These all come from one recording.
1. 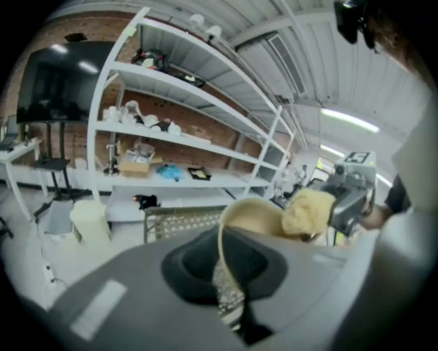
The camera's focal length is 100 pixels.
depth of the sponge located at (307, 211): 7.6 centimeters
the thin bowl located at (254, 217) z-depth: 14.4 centimeters
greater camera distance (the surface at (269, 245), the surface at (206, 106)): the surface at (206, 106)
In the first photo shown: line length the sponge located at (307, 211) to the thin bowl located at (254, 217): 8.0 centimeters
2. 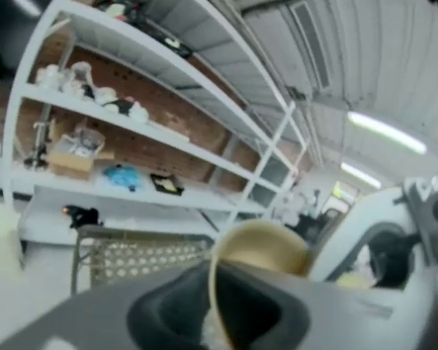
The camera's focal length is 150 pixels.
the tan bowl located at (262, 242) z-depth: 14.1 centimeters
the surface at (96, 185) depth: 65.1 centimeters
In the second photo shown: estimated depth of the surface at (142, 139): 123.0 centimeters
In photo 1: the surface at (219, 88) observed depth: 113.5 centimeters
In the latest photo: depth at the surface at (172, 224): 137.4 centimeters
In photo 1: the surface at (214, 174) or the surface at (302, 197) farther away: the surface at (214, 174)
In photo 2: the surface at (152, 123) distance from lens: 84.2 centimeters
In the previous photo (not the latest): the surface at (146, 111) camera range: 88.6 centimeters
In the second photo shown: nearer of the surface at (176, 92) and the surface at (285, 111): the surface at (176, 92)
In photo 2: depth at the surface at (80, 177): 58.7 centimeters
